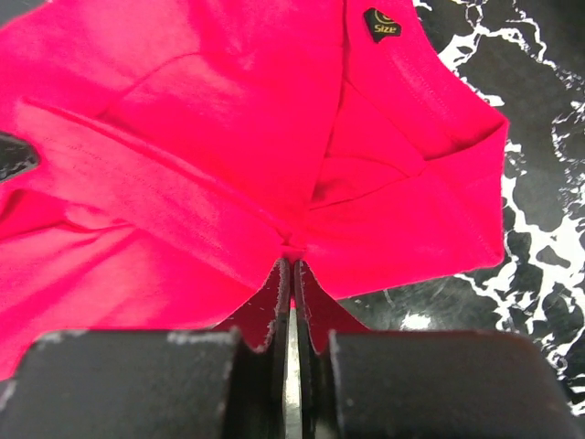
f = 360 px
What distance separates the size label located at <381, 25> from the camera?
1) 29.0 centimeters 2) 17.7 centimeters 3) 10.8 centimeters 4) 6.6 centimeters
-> 2
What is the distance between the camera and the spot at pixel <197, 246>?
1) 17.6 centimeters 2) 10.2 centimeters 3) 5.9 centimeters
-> 1
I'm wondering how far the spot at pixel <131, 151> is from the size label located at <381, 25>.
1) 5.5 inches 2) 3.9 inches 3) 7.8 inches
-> 1
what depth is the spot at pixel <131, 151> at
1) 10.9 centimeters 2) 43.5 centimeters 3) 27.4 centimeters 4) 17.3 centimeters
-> 4
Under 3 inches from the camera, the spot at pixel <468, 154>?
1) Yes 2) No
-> 2
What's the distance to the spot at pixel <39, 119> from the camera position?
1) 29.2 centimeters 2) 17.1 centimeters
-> 2
